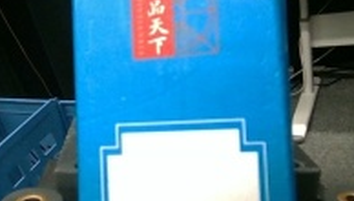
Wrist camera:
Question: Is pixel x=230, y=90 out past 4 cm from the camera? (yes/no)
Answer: yes

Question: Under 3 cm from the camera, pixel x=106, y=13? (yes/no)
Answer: no

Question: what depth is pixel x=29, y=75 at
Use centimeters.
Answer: 163.0 cm

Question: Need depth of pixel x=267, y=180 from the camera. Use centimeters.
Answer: 6.7 cm

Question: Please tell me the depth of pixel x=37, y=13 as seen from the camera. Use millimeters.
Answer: 1523 mm

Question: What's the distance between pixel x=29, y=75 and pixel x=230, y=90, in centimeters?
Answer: 168.9 cm

